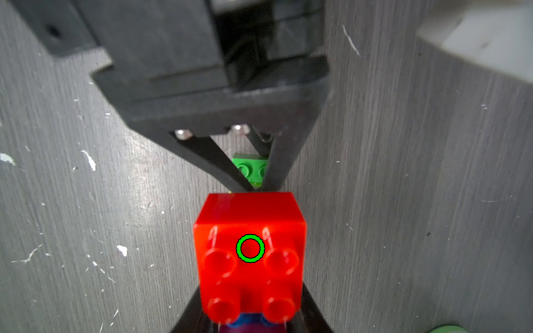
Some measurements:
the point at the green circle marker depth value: 5.7cm
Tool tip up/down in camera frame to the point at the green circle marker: up
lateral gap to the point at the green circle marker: left: 0.3cm
